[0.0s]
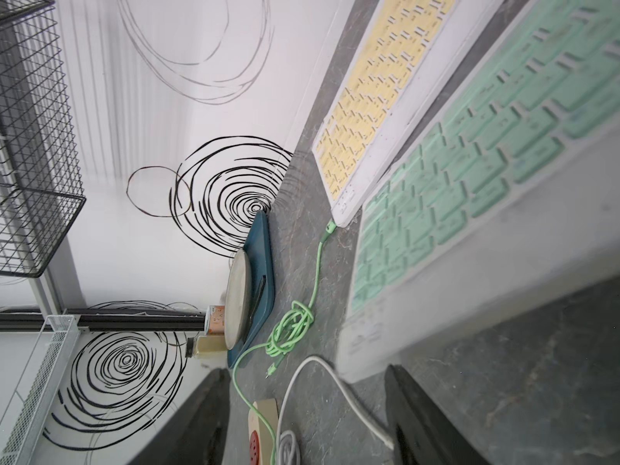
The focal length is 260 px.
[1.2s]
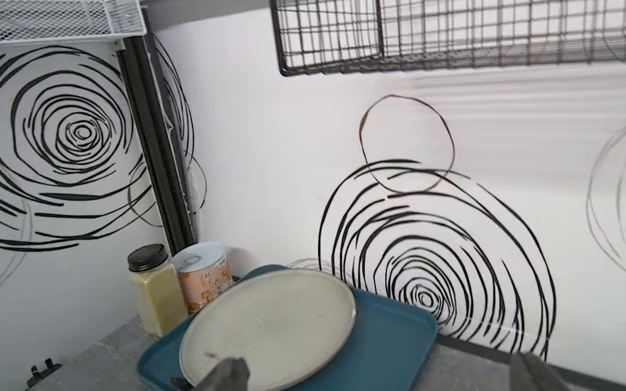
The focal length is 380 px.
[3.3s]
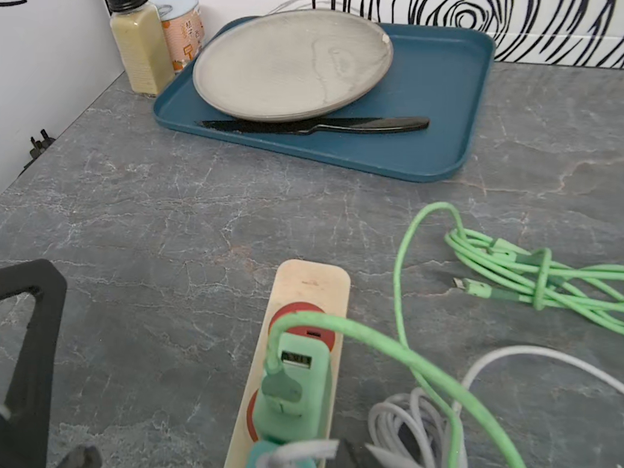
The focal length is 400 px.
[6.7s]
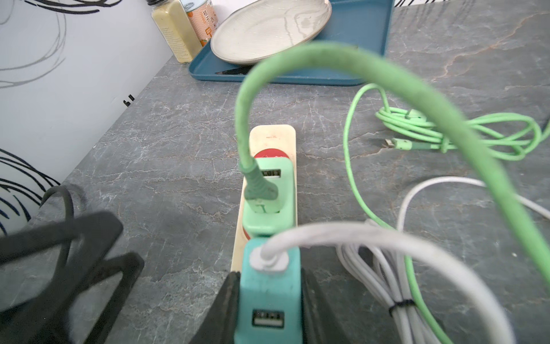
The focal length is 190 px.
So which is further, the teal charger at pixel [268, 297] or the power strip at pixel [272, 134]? power strip
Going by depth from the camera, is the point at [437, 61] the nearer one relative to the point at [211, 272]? No.
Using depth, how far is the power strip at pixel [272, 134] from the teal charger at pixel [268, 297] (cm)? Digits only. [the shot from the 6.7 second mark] 13.6
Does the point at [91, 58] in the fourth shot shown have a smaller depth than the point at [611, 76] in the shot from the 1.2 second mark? No.
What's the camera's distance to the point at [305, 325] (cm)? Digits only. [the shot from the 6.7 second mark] 7.2
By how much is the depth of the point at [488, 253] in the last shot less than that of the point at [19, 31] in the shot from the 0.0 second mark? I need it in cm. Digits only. 18.3
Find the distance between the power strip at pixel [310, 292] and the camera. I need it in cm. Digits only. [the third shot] 25.1
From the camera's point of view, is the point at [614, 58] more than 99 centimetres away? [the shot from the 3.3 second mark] No.
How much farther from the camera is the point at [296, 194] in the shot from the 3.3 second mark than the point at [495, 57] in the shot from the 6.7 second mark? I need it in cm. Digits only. 13.6
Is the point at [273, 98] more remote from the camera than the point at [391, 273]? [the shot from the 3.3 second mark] Yes.
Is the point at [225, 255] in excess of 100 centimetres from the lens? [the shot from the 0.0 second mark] No.
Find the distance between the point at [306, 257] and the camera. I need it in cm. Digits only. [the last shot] 15.3
